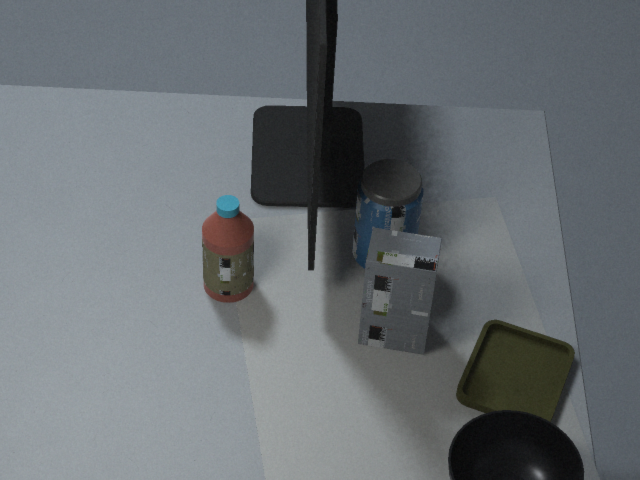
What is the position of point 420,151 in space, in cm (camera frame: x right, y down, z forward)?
(15.5, -13.6, 205.3)

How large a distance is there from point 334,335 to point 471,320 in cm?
19.0

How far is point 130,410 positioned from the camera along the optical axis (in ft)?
5.538

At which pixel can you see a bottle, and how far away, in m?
[228, 252], 1.748 m

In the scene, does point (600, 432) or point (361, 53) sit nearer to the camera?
point (600, 432)

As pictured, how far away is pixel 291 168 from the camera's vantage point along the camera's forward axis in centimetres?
199.9

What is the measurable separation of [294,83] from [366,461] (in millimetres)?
1752

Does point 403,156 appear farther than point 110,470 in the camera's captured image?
Yes

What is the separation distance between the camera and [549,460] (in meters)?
1.629

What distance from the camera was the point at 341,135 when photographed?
2056mm

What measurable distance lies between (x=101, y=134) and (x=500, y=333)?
0.693 m

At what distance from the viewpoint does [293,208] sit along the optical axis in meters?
1.954

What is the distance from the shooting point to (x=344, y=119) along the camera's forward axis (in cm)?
208.3

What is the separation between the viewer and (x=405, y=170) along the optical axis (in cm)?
180.1

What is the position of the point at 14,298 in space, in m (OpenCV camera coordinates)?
(-0.414, 0.079, 1.810)

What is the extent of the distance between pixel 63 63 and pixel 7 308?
1.590m

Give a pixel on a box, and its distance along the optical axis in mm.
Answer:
[398,290], 1689 mm

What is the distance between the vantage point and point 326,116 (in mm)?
1939

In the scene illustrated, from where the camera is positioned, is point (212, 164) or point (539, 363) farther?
point (212, 164)
